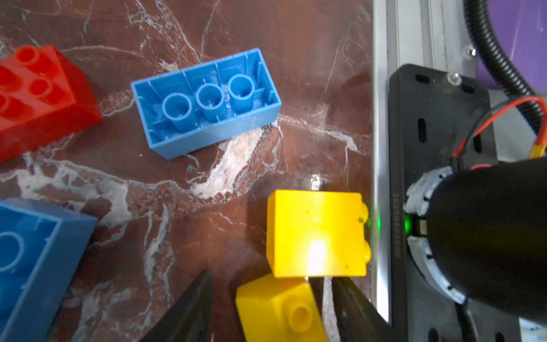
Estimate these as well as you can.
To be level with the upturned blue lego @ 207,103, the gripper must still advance 4 cm.
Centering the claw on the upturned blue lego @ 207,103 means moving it 3 cm left and 7 cm up.
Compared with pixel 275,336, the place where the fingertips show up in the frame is higher.
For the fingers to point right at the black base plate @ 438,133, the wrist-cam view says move up.
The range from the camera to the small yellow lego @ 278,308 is 8 cm.
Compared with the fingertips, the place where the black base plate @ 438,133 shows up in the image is higher.
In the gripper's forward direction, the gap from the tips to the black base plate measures 5 cm.
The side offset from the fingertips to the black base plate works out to 11 cm right.
